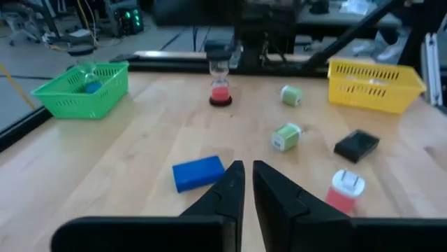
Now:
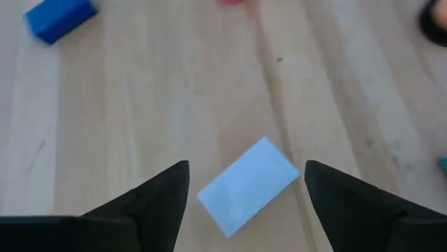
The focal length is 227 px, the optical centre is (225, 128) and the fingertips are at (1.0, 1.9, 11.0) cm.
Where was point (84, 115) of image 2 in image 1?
out of view
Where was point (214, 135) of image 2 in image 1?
out of view
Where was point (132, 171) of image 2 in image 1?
out of view
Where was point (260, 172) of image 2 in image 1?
out of view
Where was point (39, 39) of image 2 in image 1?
[175, 187]
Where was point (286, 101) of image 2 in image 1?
out of view
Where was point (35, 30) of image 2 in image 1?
[177, 181]
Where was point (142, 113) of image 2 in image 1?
out of view
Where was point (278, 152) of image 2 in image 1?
out of view
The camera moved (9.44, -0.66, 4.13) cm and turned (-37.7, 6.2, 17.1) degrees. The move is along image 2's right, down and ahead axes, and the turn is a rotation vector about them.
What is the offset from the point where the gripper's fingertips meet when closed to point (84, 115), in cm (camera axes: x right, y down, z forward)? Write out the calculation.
In image 1: out of view, so can't triangulate
Depth ≈ 19.7 cm
Right of the camera = (x − centre x) × depth ÷ focal length = (84 − 225) × 19.7 ÷ 227 = -12.2 cm
Down from the camera = (y − centre y) × depth ÷ focal length = (115 − 128) × 19.7 ÷ 227 = -1.1 cm
Offset = (right, down, depth) − fingertips = (-12.2, -1.1, 19.7) − (1.0, 1.9, 11.0) = (-13.2, -3.0, 8.7) cm
Between the fingers? no
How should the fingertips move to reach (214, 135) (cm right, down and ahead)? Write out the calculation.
In image 1: out of view, so can't triangulate
Depth ≈ 17.5 cm
Right of the camera = (x − centre x) × depth ÷ focal length = (214 − 225) × 17.5 ÷ 227 = -0.8 cm
Down from the camera = (y − centre y) × depth ÷ focal length = (135 − 128) × 17.5 ÷ 227 = 0.5 cm
Offset = (right, down, depth) − fingertips = (-0.8, 0.5, 17.5) − (1.0, 1.9, 11.0) = (-1.8, -1.4, 6.5) cm
Between the fingers? no
